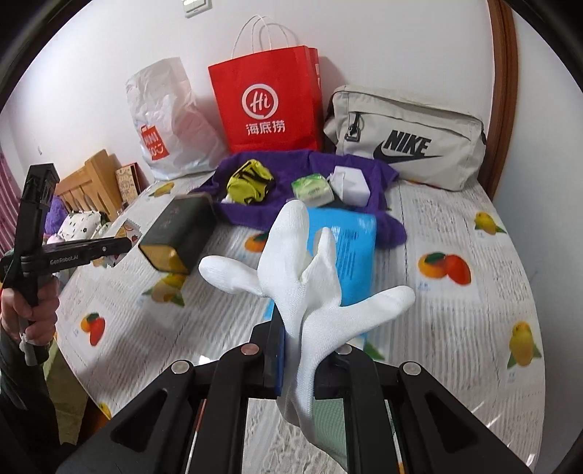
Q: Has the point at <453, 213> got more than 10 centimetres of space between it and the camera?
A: yep
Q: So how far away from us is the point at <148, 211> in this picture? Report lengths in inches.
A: 17.7 inches
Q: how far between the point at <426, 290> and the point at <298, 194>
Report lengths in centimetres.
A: 23.1 centimetres
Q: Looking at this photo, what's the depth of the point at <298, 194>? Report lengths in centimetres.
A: 34.3 centimetres
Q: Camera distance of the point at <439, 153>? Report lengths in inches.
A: 13.6 inches
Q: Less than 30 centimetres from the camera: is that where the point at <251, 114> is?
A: nope
